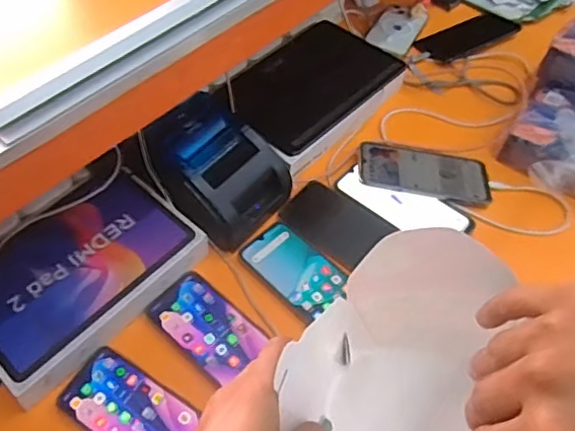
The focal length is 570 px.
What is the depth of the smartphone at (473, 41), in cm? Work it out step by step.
Opposite edges: (427, 57), (514, 22)
Real span across the line of sight ≈ 15.4 cm
Span in the image = √((514 − 427)² + (57 − 22)²) = 94 px
Distance from the camera = focal length × real span / span in the image = 570 × 15.4 / 94 = 93.4 cm
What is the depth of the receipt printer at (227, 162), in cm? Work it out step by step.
Opposite edges: (163, 114), (265, 221)
Real span across the line of sight ≈ 18.8 cm
Span in the image = √((265 − 163)² + (221 − 114)²) = 148 px
Distance from the camera = focal length × real span / span in the image = 570 × 18.8 / 148 = 72.4 cm
